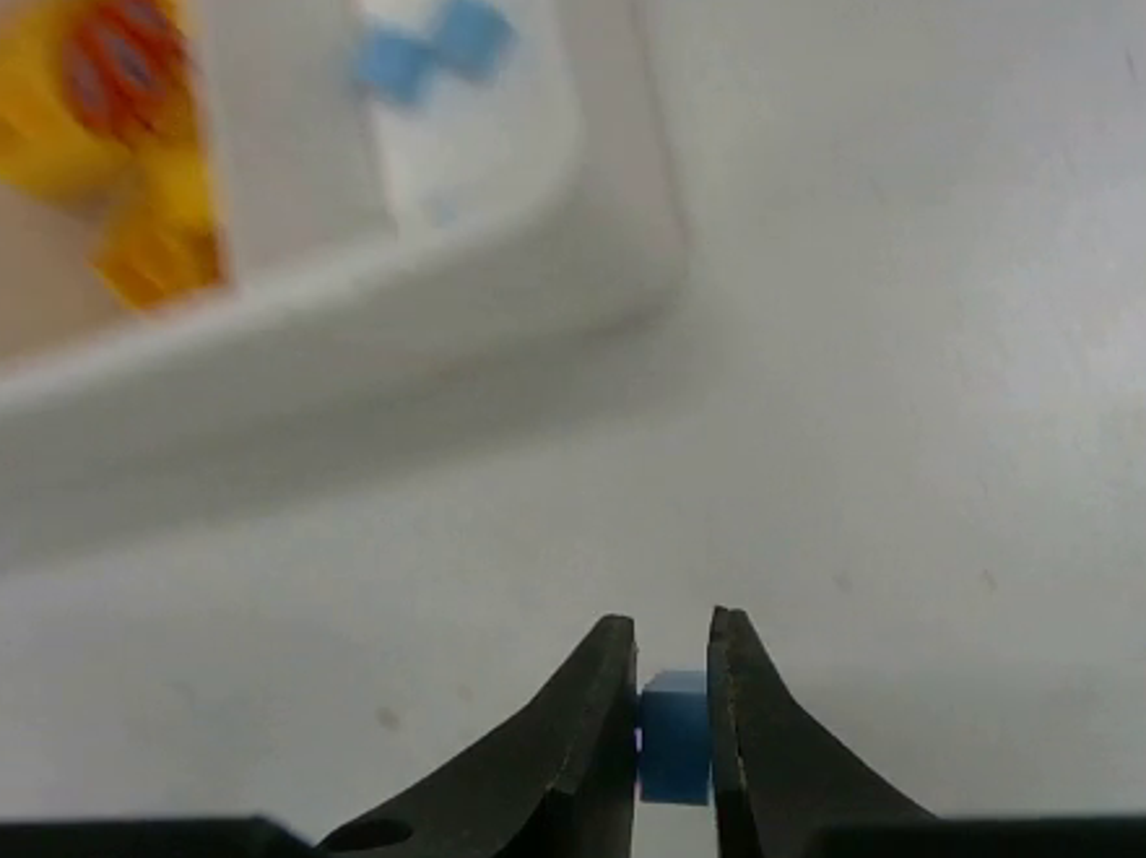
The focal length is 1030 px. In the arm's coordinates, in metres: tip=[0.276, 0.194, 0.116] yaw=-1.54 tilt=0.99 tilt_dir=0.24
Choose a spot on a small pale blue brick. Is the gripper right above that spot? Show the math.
Small pale blue brick: pixel (674, 737)
Spot straight below the gripper: (822, 617)
Offset right in the image ≈ 0.005 m, after correcting for the viewing angle (in raw pixels, the point is left of the landing spot)
Offset up in the image ≈ -0.012 m
Image right, in the arm's axes = (cos(yaw), sin(yaw)) = (cos(-1.54), sin(-1.54)) = (0.031, -1.000)
Image up, in the arm's axes = (-sin(yaw), cos(yaw)) = (1.000, 0.031)
Move = offset right × image right + offset up × image up = 0.005 × (0.031, -1.000) + (-0.012) × (1.000, 0.031) = (-0.012, -0.005) m
Goal = tip + move = (0.276, 0.194) + (-0.012, -0.005) = (0.264, 0.189) m
Distance to move = √((-0.012)² + (-0.005)²) = 0.013 m
Lined up (within 0.02 m)? 0.013 < 0.02, so yes
